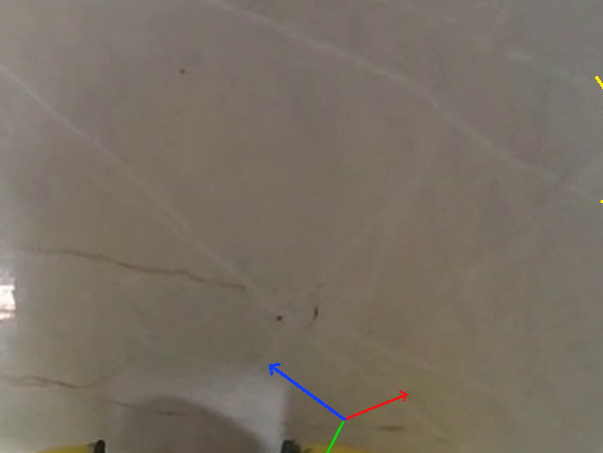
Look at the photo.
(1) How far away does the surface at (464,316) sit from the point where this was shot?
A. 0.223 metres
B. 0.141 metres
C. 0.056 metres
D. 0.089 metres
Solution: D.
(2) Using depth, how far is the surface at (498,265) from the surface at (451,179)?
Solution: 0.010 metres
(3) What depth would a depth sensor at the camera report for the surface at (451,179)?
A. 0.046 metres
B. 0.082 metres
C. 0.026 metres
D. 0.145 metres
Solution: B.
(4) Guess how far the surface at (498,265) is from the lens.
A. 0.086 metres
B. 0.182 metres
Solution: A.
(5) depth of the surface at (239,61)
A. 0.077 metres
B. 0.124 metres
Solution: A.
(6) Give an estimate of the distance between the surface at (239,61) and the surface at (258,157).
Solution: 0.010 metres
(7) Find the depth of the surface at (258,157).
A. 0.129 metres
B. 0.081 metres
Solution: B.
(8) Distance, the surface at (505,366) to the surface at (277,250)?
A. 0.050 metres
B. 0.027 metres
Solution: B.
